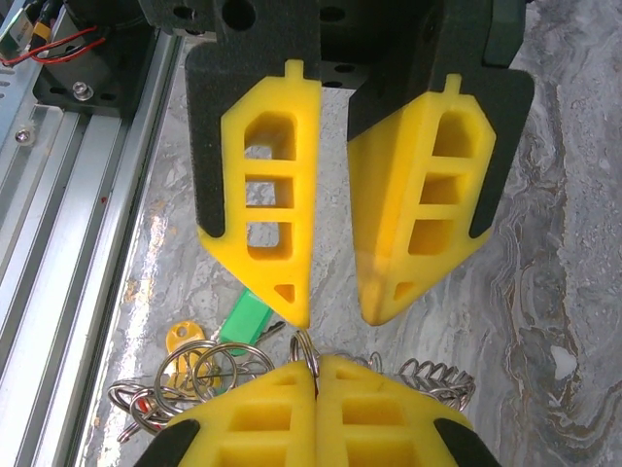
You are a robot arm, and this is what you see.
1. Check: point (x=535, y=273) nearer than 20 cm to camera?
no
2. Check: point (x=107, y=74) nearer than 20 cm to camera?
no
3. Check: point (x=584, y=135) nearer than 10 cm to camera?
no
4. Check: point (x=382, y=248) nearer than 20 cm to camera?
yes
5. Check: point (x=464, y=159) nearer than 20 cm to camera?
yes
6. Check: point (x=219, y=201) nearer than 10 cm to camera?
yes
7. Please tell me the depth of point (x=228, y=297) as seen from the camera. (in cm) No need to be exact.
24
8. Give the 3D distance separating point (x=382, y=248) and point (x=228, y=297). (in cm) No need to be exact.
17
